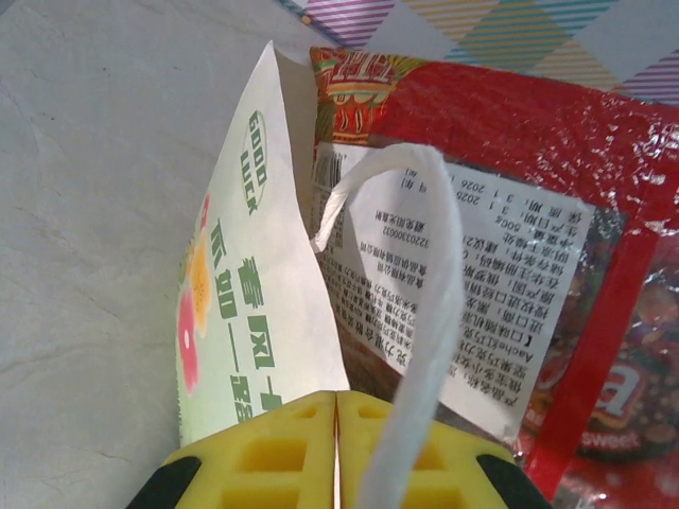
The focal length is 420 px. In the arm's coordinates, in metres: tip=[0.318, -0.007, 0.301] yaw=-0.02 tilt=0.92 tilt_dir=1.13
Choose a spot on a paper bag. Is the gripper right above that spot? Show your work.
Paper bag: pixel (239, 318)
Going straight down, the gripper lands at: (164, 411)
Offset right in the picture ≈ -0.001 m
Offset up in the picture ≈ 0.036 m
Picture right, in the arm's axes = (cos(yaw), sin(yaw)) = (cos(-0.02), sin(-0.02)) = (1.000, -0.020)
Picture up, in the arm's axes = (-sin(yaw), cos(yaw)) = (0.020, 1.000)
Move = offset right × picture right + offset up × picture up = -0.001 × (1.000, -0.020) + 0.036 × (0.020, 1.000) = (0.000, 0.036) m
Target = tip + move = (0.318, -0.007) + (0.000, 0.036) = (0.318, 0.029) m
Length of the move = √(0.000² + 0.036²) = 0.036 m
Lined up (within 0.02 m)? 0.036 ≥ 0.02, so no
